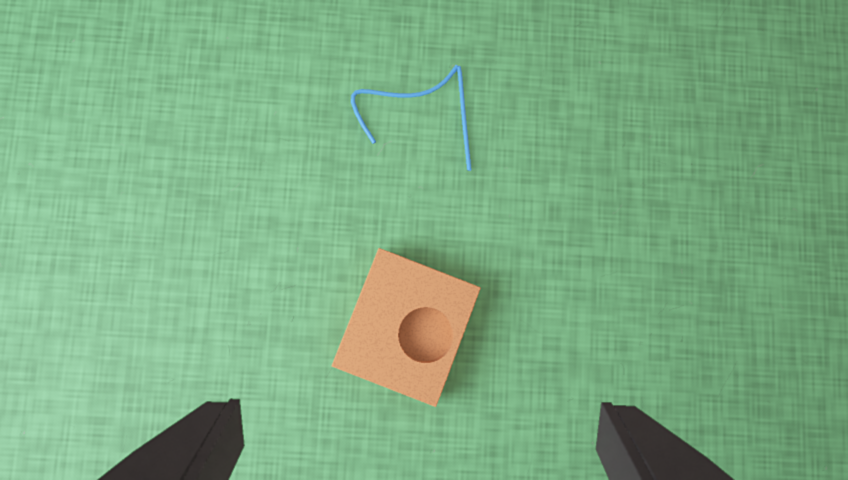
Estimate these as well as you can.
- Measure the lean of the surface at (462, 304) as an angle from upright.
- about 90 degrees
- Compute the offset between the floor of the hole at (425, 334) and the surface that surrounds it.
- about 1.5 cm
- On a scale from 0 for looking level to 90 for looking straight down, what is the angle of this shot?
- about 83 degrees
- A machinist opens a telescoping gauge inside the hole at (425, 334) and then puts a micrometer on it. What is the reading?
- about 4.1 cm
